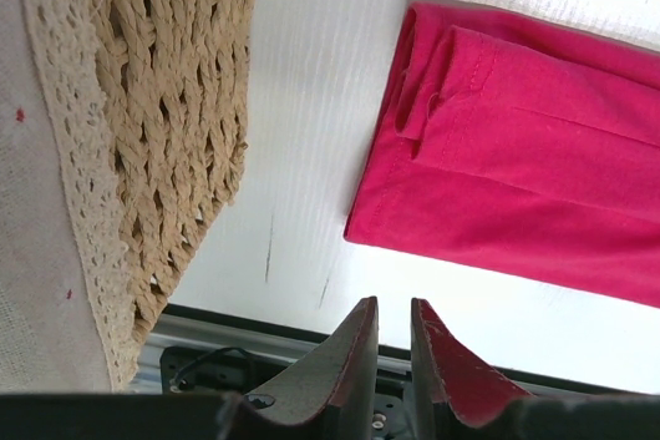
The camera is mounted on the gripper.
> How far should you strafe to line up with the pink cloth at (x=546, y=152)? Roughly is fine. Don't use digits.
Right by seven centimetres
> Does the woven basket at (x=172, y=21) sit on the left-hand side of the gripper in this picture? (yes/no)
Yes
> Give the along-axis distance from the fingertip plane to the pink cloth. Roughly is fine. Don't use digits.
Eleven centimetres
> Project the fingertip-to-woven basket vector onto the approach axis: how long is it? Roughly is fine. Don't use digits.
Six centimetres
